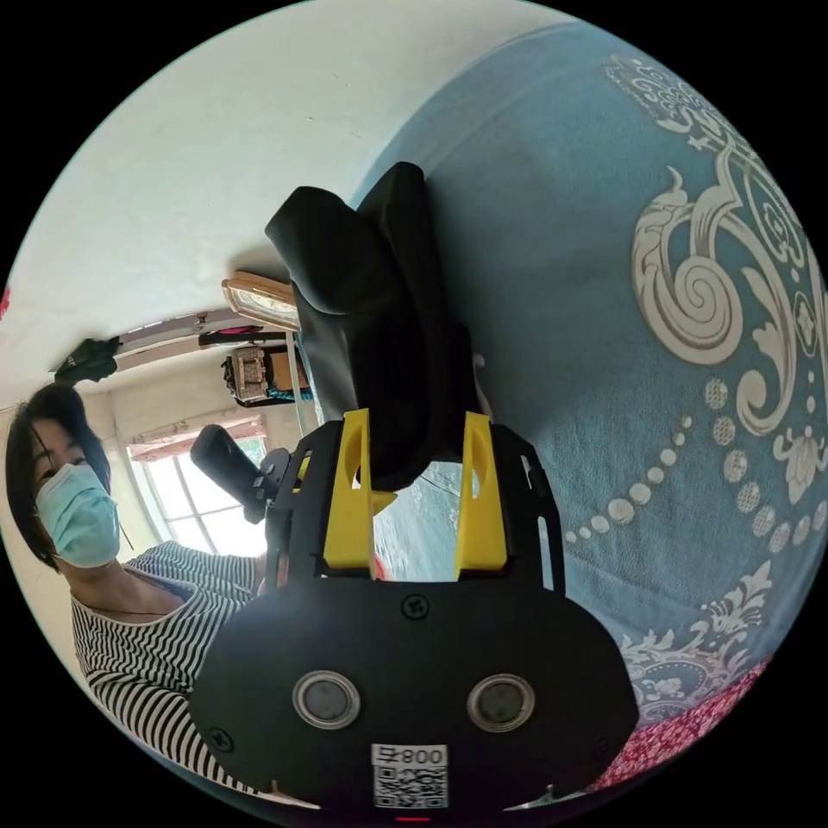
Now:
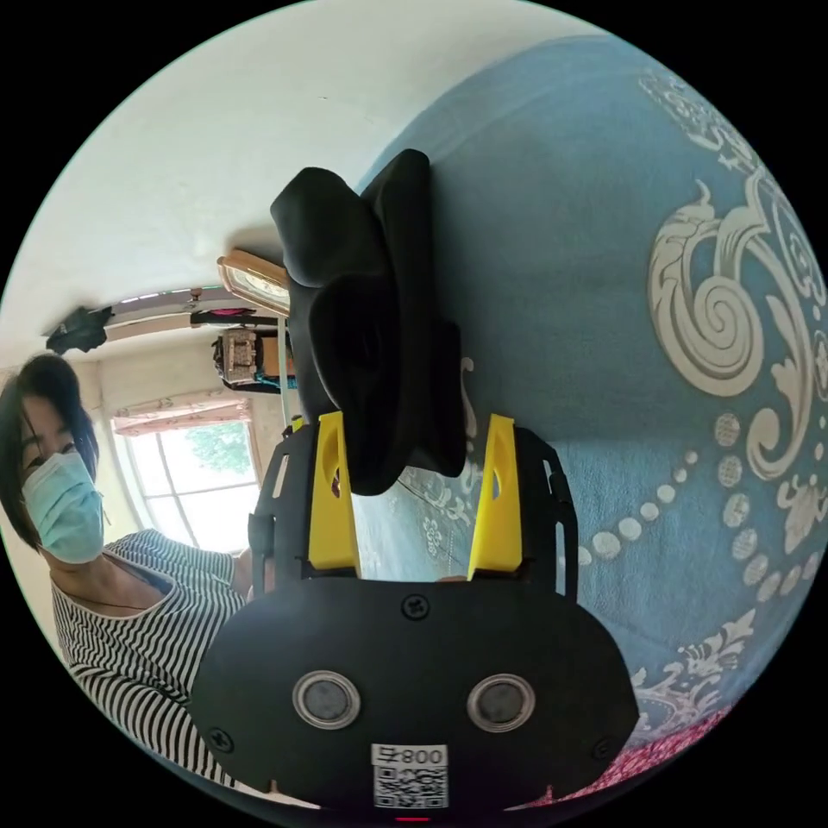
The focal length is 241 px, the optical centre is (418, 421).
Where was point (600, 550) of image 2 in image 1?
[616, 517]
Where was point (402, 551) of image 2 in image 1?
[430, 545]
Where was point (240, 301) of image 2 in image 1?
[246, 320]
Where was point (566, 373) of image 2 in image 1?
[567, 359]
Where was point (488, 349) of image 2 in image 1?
[496, 345]
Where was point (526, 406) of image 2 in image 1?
[534, 393]
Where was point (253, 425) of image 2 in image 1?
[268, 440]
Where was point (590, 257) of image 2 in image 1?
[578, 254]
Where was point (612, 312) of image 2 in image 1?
[602, 301]
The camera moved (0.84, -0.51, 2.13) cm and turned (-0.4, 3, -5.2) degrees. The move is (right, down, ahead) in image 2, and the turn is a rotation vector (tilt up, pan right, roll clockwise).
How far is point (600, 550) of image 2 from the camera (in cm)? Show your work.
Same point in image 1: (616, 517)
Lens distortion: too large to triangulate
Depth ≈ 12.7 cm
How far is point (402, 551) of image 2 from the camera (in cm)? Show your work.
Same point in image 1: (430, 545)
Lens distortion: too large to triangulate
Depth ≈ 41.6 cm
